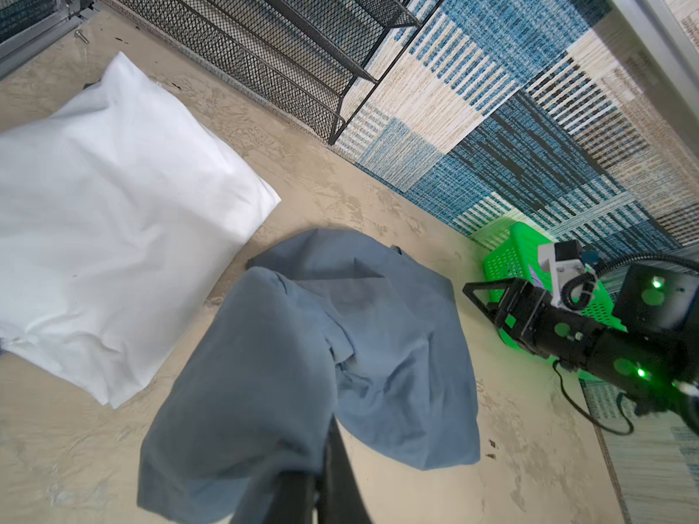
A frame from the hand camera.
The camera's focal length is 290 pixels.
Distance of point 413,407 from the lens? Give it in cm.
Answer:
38.4cm
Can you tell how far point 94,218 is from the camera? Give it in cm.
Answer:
22.2cm
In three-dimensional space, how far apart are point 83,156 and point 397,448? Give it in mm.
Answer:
437mm
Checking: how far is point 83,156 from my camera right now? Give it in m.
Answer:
0.229m
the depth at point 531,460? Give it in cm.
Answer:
52.8cm
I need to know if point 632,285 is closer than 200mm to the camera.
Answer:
nope
